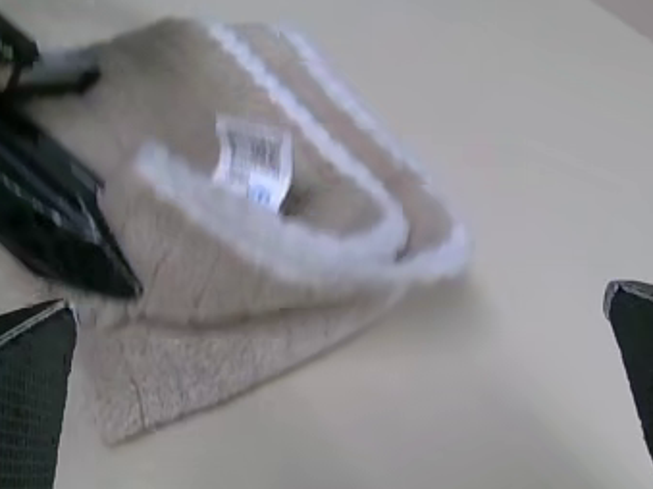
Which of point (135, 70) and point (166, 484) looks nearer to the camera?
point (166, 484)

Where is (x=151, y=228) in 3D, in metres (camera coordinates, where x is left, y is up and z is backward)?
(0.049, 0.005, -0.213)

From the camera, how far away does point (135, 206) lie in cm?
21.2

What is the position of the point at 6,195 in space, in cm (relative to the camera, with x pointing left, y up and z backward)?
(8.7, 1.3, -20.2)

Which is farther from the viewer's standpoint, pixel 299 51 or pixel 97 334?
pixel 299 51

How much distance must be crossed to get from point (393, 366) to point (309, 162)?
0.08m

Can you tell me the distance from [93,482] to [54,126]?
4.63 inches

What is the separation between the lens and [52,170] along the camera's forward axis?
8.20 inches

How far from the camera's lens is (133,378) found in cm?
21.6

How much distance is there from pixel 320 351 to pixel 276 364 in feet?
0.05

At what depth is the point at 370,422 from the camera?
226 millimetres

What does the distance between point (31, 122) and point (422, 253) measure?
12.8cm

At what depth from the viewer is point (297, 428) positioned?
0.22m

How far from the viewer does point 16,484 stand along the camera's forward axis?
76mm

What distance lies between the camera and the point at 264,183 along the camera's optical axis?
25.2 cm

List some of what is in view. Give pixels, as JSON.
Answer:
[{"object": "towel", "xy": [243, 230]}]

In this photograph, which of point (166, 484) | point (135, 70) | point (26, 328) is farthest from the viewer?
point (135, 70)

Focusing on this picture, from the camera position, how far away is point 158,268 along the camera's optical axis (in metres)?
0.22
